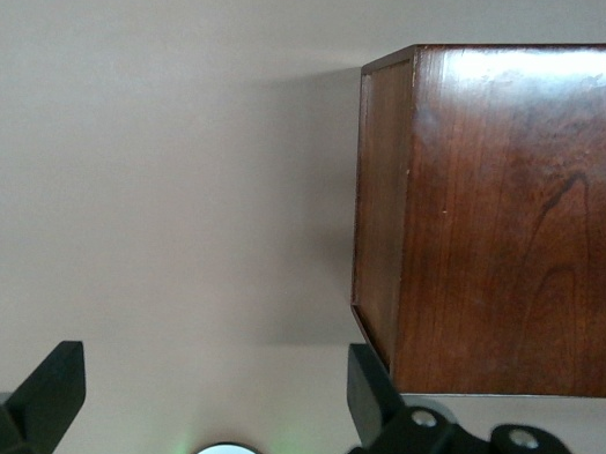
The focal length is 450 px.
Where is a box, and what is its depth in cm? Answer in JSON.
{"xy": [495, 216], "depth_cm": 41.7}
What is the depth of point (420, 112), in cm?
40.3
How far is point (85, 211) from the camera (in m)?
0.650
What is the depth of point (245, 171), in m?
0.632
